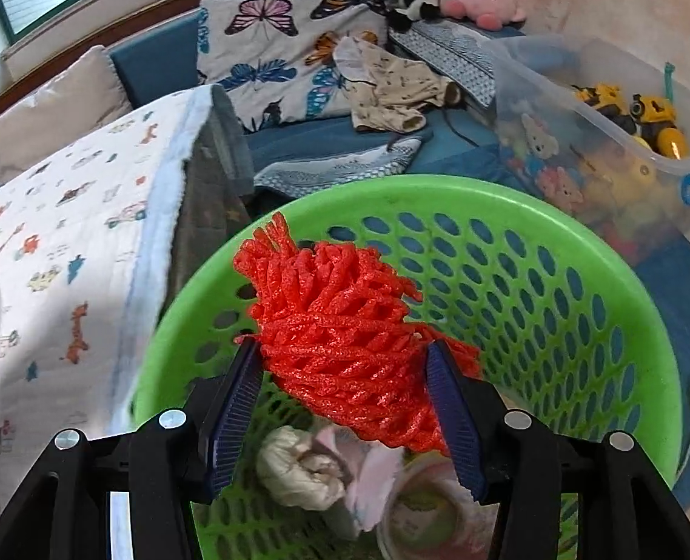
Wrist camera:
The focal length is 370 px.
> In terms of distance from the camera, by what margin does the spot at pixel (327, 54) exceed the spot at pixel (574, 402)?
1) 707 mm 2) 212 mm 3) 387 mm 4) 116 mm
1)
> camera to the spot at pixel (139, 485) distance pls
1) 53 mm 2) 77 mm
1)
> The spot at pixel (328, 356) and the spot at pixel (130, 362): which one is nearer to the camera?
1) the spot at pixel (328, 356) 2) the spot at pixel (130, 362)
1)
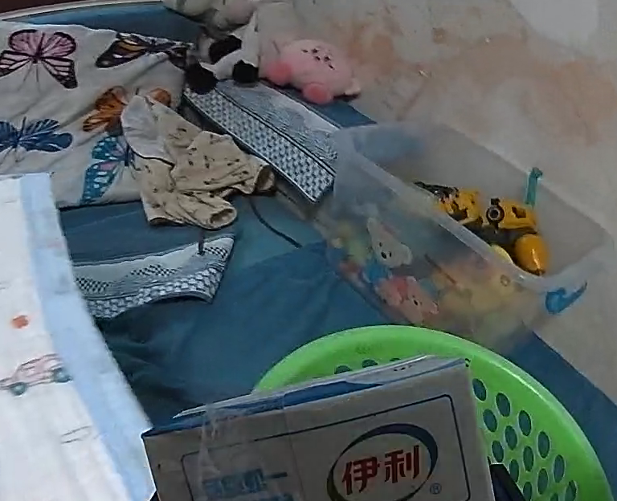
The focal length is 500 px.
> camera to the spot at pixel (145, 228) distance pls
1) 1539 mm 2) 546 mm 3) 325 mm 4) 917 mm
4)
> The spot at pixel (177, 198) and the spot at pixel (442, 279): which one is nearer to the camera?
1) the spot at pixel (177, 198) 2) the spot at pixel (442, 279)
2)
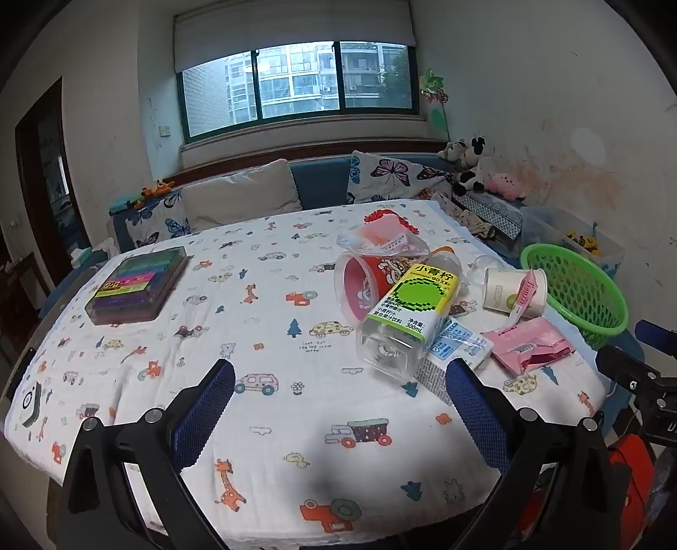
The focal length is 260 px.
> camera to the spot at pixel (239, 334) distance pls
1) 318 mm 2) 166 mm
1)
> The spot at pixel (421, 356) and the spot at pixel (463, 169): which one is nearer to the camera?
1) the spot at pixel (421, 356) 2) the spot at pixel (463, 169)
1)
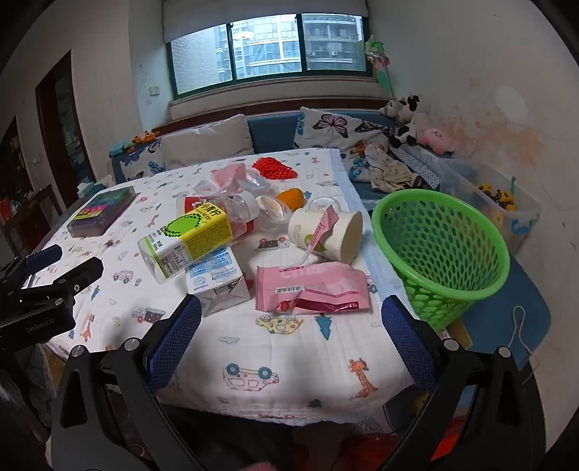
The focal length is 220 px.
> camera to the spot at pixel (163, 312) distance pls
1) 446 mm 2) 242 mm
2)
> The spot at pixel (199, 292) and the spot at pixel (416, 351): which one is nearer to the camera?
1) the spot at pixel (416, 351) 2) the spot at pixel (199, 292)
1)
